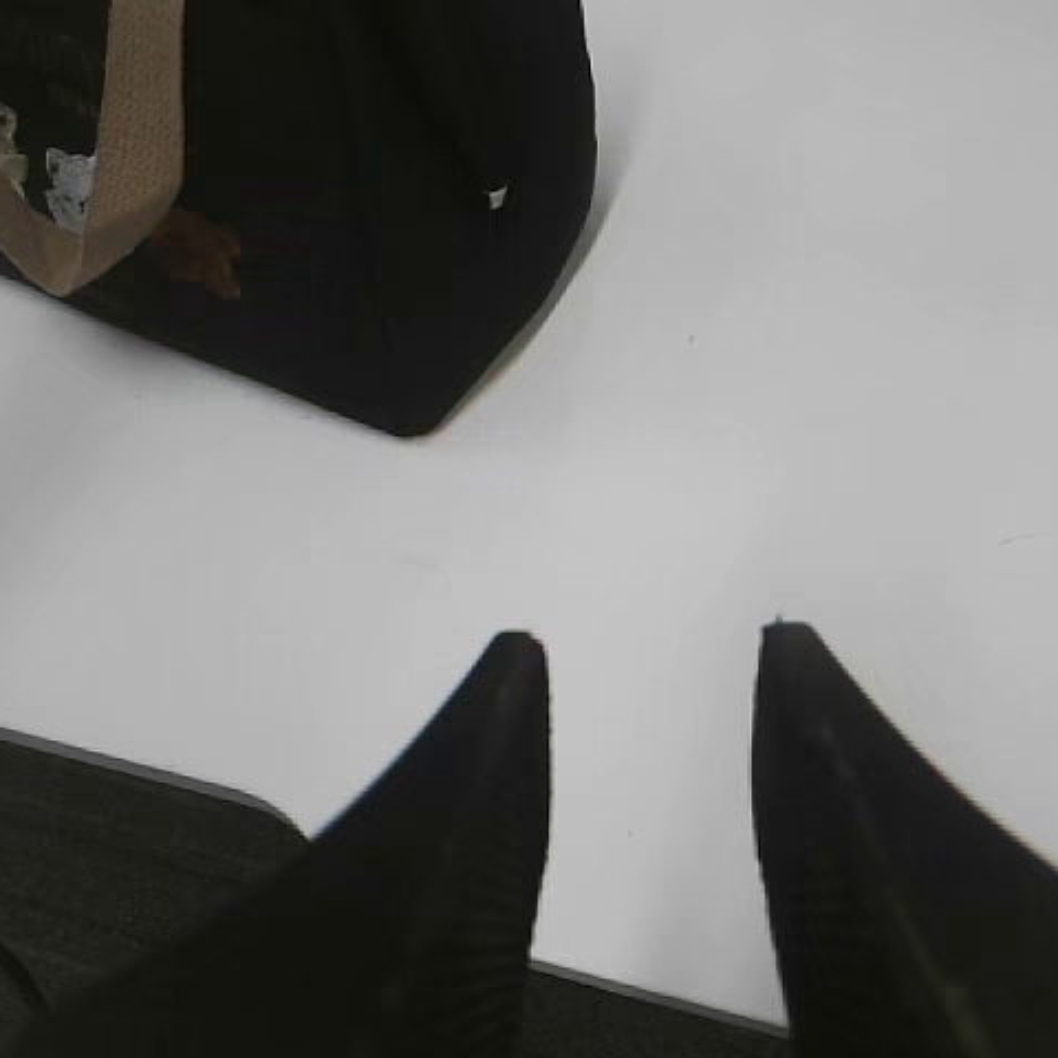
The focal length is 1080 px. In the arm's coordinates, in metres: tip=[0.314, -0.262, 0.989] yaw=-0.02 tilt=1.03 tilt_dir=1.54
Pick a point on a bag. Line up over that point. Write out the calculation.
Bag: at (355, 201)
Spot straight below the gripper: (631, 1030)
Offset right in the picture ≈ -0.087 m
Offset up in the picture ≈ 0.221 m
Picture right, in the arm's axes = (cos(yaw), sin(yaw)) = (cos(-0.02), sin(-0.02)) = (1.000, -0.020)
Picture up, in the arm's axes = (-sin(yaw), cos(yaw)) = (0.020, 1.000)
Move = offset right × picture right + offset up × picture up = -0.087 × (1.000, -0.020) + 0.221 × (0.020, 1.000) = (-0.083, 0.223) m
New position = tip + move = (0.314, -0.262) + (-0.083, 0.223) = (0.231, -0.039) m
Length of the move = √((-0.083)² + 0.223²) = 0.238 m
Lined up before the move (within 0.02 m)? 0.238 ≥ 0.02, so no
